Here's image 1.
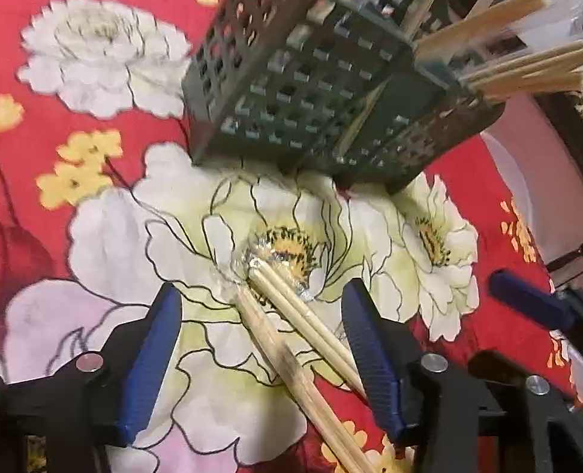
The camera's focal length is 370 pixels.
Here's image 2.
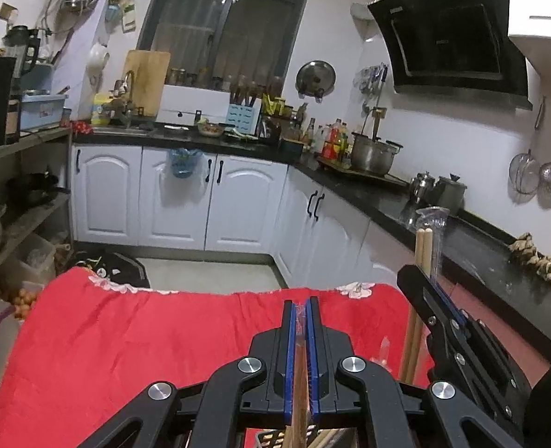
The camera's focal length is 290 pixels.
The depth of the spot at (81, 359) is 12 inches.
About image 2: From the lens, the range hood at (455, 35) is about 34 inches away.
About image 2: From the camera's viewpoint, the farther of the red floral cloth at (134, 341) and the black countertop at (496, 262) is the black countertop.
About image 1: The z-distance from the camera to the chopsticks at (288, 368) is 6 inches.
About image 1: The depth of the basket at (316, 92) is 6 inches.
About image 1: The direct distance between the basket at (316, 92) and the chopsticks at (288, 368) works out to 5 inches.
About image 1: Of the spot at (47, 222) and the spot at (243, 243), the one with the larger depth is the spot at (243, 243).
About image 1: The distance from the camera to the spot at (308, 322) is 7 inches.
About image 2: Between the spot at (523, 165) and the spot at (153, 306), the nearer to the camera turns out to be the spot at (153, 306).
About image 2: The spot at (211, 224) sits 65 inches from the camera.
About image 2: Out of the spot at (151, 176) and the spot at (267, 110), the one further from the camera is the spot at (267, 110).
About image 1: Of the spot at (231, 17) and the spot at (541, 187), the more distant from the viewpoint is the spot at (541, 187).
